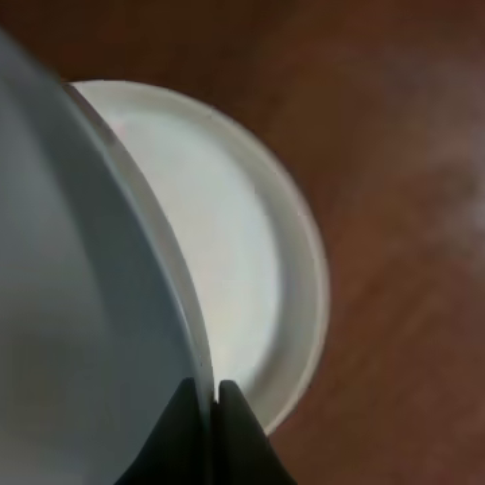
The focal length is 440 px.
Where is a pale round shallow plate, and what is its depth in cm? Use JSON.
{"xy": [233, 206], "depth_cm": 19.5}
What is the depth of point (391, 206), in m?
0.196
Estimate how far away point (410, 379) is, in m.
0.210
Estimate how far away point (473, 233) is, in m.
0.195
